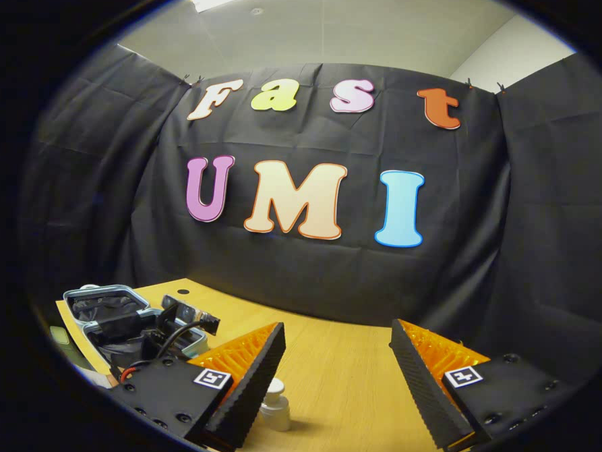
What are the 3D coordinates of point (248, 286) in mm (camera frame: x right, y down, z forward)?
(-229, 283, 858)

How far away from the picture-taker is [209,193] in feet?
2.950

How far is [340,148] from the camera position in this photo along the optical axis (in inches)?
31.84

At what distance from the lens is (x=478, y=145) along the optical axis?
2.134 feet

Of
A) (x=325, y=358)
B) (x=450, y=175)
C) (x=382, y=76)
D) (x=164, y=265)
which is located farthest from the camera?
(x=164, y=265)

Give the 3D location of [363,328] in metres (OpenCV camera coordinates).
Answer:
(0.221, 0.441, 0.705)

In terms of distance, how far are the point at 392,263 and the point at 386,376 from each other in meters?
0.448

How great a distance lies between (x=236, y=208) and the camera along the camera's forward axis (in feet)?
2.821

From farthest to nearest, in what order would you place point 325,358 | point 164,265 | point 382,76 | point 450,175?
point 164,265, point 382,76, point 450,175, point 325,358

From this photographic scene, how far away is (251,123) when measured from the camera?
0.913 meters

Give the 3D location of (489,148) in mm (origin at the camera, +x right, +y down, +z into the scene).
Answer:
(813, -410, 625)

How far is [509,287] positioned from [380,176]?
734 millimetres

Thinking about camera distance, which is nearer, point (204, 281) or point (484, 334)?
point (484, 334)

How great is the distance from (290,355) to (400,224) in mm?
622

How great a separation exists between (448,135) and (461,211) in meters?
0.394

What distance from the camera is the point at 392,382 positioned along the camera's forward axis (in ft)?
1.242

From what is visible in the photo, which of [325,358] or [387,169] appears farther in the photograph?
[387,169]

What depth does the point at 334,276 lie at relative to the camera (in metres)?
0.769

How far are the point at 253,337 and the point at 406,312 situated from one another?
0.784m

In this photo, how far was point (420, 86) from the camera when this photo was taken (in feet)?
2.454

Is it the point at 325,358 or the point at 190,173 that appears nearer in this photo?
the point at 325,358

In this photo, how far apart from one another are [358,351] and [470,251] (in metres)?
0.602

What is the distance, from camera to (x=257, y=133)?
895 mm
